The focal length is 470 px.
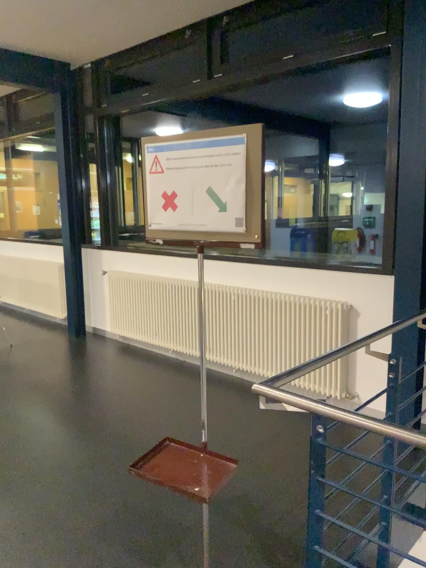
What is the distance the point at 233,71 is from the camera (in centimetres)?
410

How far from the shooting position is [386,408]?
2104 millimetres

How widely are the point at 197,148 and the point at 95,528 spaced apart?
1893mm

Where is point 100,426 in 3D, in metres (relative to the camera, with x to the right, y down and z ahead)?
(-0.80, 1.06, 3.39)

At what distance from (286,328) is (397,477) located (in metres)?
1.72

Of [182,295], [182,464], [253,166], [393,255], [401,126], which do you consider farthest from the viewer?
[182,295]

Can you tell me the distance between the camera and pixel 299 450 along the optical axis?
3.02 metres

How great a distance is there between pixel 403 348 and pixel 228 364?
2.50m

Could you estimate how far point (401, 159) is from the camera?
303cm

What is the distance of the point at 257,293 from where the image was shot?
403 cm

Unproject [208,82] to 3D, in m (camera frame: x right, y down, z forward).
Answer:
(-0.03, -1.80, 4.35)

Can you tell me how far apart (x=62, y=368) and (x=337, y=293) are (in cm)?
268

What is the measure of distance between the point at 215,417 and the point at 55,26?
354 centimetres

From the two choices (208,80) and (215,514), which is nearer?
(215,514)

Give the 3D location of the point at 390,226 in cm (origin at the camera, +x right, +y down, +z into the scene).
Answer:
(125, -36, 331)

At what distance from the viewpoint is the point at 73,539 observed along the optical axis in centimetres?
225

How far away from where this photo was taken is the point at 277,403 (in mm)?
1524

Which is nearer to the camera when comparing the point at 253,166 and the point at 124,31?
the point at 253,166

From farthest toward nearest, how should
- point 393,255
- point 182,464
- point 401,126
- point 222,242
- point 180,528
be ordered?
point 393,255 > point 401,126 > point 180,528 > point 182,464 > point 222,242

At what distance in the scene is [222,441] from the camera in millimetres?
3156

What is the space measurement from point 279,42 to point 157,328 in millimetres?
3022

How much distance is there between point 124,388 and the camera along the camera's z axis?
408 centimetres

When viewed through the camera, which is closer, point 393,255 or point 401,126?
point 401,126
